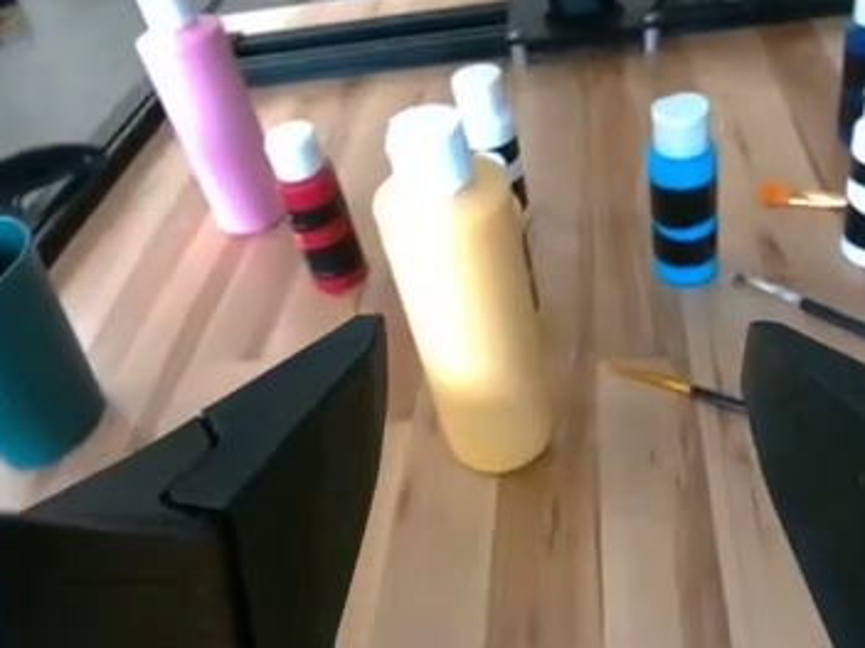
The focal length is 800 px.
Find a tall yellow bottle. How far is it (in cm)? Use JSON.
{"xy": [471, 304], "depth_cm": 29.1}
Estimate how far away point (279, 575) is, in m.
0.068
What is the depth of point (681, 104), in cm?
37.5
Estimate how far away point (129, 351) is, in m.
0.457
